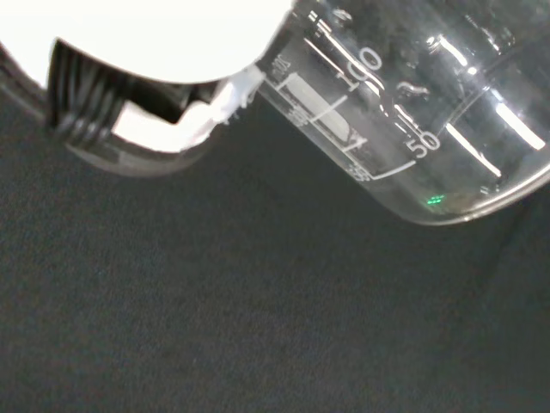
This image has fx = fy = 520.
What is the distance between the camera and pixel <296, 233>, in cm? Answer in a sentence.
The distance between the lens and pixel <296, 233> is 28.0 centimeters.
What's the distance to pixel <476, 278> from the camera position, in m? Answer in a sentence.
From where the picture was taken, pixel <476, 278> is about 0.313 meters away.
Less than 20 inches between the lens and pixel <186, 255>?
Yep
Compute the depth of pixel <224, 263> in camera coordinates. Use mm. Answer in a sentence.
In this image, the depth of pixel <224, 263> is roughly 273 millimeters.
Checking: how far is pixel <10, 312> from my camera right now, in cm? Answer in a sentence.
In this image, the depth of pixel <10, 312> is roughly 25.1 centimeters.
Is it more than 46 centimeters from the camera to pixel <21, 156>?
Nope
